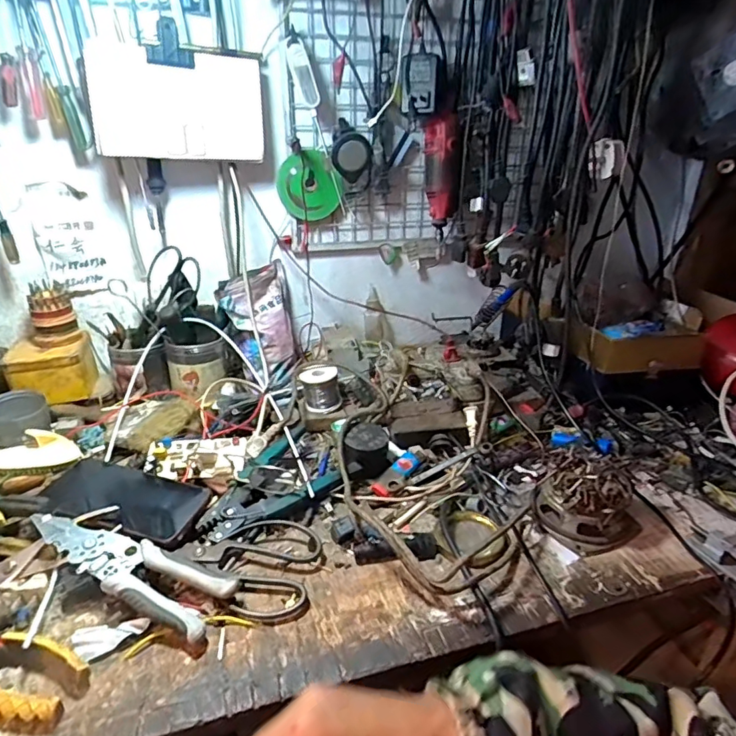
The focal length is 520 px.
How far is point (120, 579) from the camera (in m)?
0.451
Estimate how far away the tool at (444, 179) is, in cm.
84.7
